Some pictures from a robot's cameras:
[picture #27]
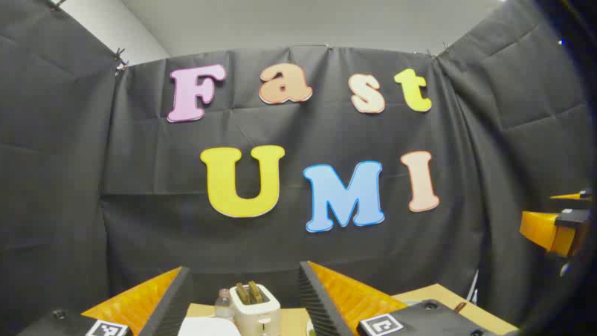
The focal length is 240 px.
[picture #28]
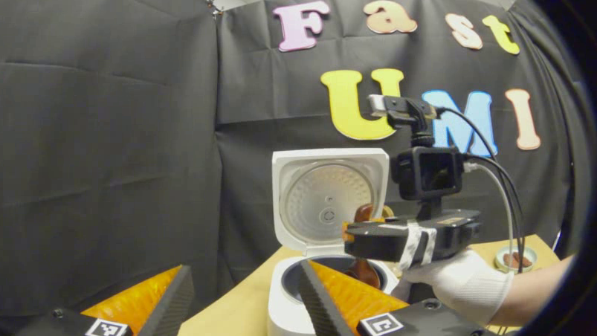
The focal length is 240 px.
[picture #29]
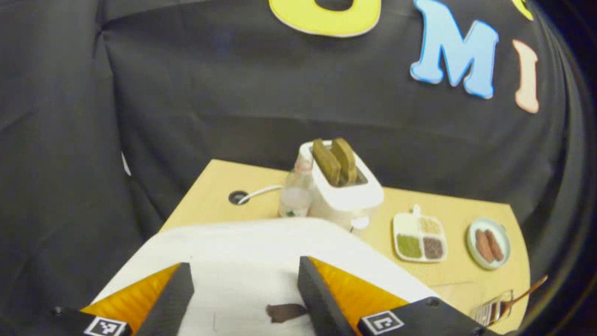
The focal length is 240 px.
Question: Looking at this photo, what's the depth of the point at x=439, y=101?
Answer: ~63.1 cm.

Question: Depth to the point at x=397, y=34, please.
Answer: ~53.1 cm.

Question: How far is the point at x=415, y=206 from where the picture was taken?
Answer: ~67.7 cm.

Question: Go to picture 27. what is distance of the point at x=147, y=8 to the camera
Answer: ~177.6 cm.

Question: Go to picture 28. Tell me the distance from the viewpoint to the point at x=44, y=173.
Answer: ~35.9 cm.

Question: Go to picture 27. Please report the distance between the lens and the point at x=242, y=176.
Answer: ~102.2 cm.

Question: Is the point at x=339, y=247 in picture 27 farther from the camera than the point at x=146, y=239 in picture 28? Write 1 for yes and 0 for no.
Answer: 1

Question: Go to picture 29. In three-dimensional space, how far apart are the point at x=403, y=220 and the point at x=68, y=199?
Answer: ~101.8 cm.

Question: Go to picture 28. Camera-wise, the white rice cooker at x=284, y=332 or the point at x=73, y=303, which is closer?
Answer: The white rice cooker at x=284, y=332.

